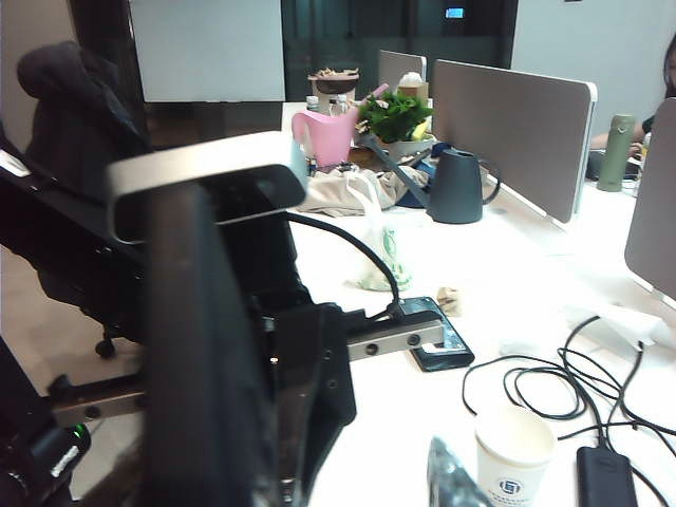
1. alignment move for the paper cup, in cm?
right: 15.6 cm / down: 30.4 cm
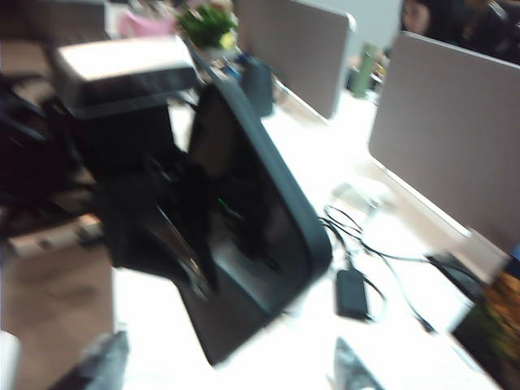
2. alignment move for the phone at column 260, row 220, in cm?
right: 0.7 cm / up: 0.9 cm
